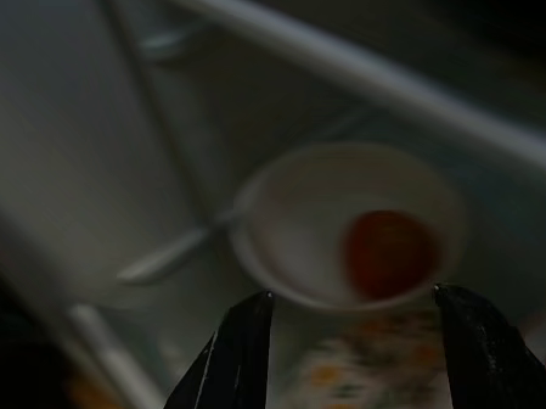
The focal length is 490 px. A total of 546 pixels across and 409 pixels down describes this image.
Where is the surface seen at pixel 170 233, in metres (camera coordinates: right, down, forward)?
(-0.077, 0.022, 0.385)

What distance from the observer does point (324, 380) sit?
29.2 centimetres

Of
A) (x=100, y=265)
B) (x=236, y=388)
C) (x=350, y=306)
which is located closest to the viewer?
(x=236, y=388)

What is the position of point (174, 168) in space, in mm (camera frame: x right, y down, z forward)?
(-69, -25, 358)

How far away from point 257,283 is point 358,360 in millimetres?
102

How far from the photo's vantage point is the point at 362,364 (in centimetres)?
29.6

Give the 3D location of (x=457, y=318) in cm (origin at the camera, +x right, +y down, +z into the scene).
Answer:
(3.6, 2.2, 9.3)

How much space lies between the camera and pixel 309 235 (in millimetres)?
359

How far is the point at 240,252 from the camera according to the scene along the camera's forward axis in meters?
0.328

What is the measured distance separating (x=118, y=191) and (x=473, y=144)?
0.274 m

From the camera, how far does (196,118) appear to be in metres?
0.348

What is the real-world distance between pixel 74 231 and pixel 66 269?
0.029m

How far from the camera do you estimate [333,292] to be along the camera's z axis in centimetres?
32.2

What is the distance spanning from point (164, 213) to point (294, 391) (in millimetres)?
162

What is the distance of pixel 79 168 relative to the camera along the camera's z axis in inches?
12.39

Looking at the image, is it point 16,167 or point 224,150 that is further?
point 224,150

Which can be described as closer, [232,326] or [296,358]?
[232,326]

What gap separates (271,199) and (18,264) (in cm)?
17.0

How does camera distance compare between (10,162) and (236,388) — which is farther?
(10,162)

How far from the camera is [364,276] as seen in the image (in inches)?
12.19

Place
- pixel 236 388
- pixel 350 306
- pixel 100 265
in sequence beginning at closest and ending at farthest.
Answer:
pixel 236 388 < pixel 350 306 < pixel 100 265

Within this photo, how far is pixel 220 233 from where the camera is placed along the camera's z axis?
407 millimetres

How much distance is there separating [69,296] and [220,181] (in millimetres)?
135
